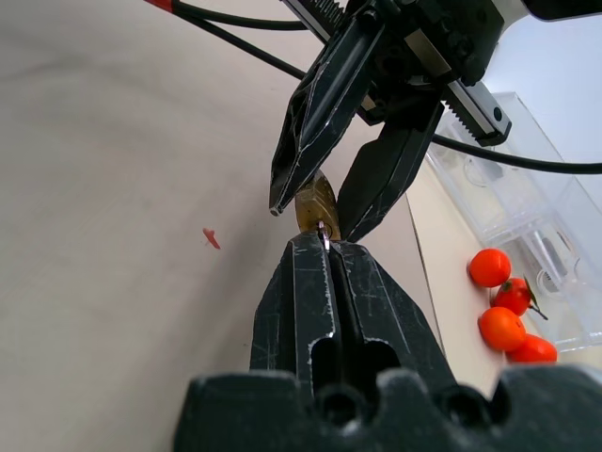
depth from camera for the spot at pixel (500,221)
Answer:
approximately 43.2 centimetres
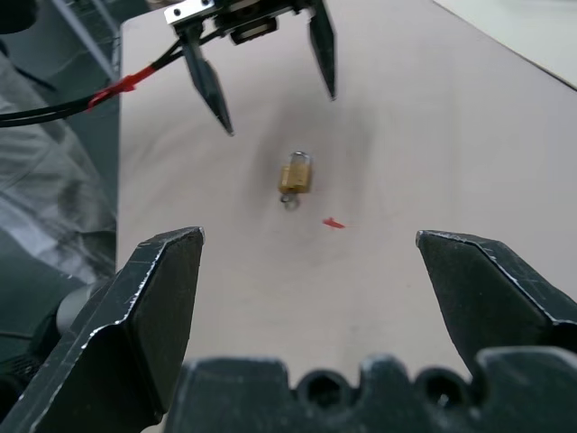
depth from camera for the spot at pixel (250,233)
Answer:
approximately 25.1 centimetres
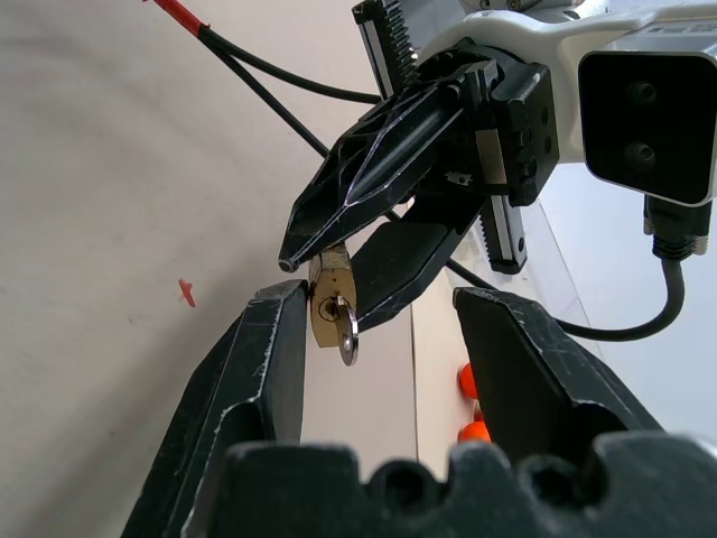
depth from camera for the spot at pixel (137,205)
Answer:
approximately 22.1 centimetres
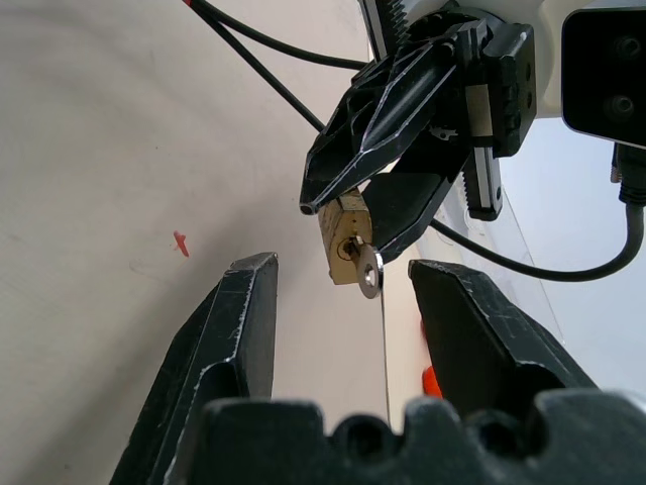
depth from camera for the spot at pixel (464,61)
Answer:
approximately 12.9 centimetres
